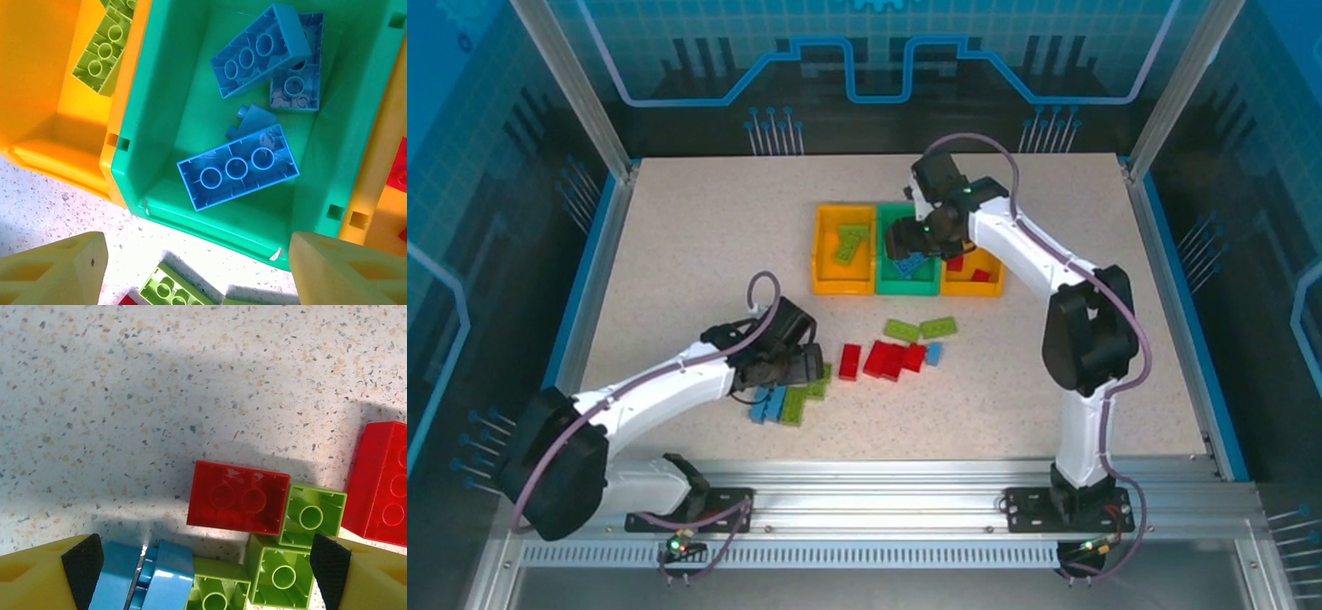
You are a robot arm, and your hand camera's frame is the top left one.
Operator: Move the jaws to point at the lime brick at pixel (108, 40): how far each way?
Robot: 0.071 m to the left, then 0.056 m up.
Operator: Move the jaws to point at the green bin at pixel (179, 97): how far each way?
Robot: 0.012 m to the left, then 0.020 m up.
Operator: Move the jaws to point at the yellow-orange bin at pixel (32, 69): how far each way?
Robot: 0.131 m to the left, then 0.035 m up.
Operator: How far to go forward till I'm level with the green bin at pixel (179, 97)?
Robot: 0.120 m.
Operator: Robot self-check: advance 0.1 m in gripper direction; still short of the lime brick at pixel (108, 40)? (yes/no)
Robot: Yes.
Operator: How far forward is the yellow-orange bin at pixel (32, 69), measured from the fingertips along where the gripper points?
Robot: 0.146 m.
